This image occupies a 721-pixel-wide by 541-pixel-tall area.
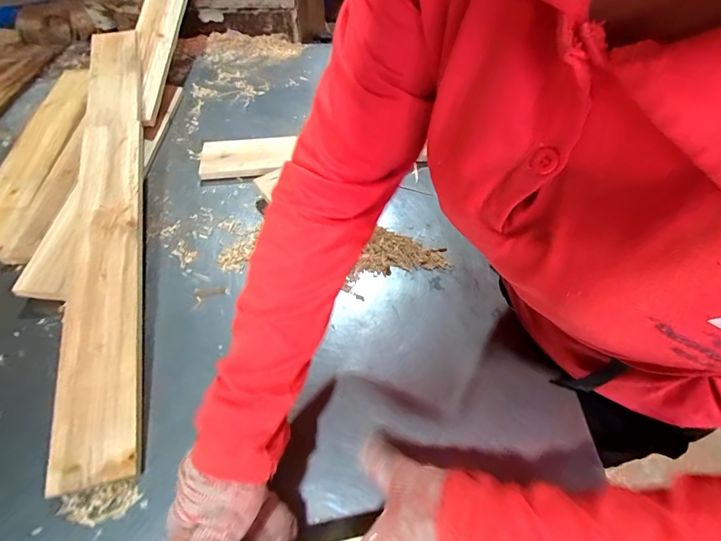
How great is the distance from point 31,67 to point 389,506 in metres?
1.12

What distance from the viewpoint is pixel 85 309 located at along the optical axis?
1.431 ft

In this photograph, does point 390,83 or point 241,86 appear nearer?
point 390,83

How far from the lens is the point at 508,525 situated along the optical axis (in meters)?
0.21

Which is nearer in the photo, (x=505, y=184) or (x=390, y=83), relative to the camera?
(x=505, y=184)

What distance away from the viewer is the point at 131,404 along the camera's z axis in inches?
15.04

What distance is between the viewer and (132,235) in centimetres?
48.5

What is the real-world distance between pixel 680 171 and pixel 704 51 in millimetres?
46

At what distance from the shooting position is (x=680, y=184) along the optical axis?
0.456ft

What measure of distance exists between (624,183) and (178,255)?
522 mm

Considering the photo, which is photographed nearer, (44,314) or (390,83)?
(390,83)

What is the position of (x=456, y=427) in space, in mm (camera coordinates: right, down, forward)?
(102, 166, 393)

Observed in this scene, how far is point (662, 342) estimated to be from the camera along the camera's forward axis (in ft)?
0.53

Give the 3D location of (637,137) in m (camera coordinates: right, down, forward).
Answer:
(0.111, -0.054, 0.149)

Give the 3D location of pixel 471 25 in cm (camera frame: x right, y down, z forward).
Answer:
(5.2, -11.6, 17.6)

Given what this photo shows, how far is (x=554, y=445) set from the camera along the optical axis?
1.264ft

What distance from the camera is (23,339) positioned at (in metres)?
0.45

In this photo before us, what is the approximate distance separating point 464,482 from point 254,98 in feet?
2.54

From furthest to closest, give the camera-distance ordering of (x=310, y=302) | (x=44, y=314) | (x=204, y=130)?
(x=204, y=130) > (x=44, y=314) > (x=310, y=302)

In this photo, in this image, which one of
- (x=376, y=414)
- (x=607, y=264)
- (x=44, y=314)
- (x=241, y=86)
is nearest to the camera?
(x=607, y=264)

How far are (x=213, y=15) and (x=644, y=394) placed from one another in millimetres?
1065

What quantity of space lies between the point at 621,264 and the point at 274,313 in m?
0.22

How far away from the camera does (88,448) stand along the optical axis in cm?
36.3
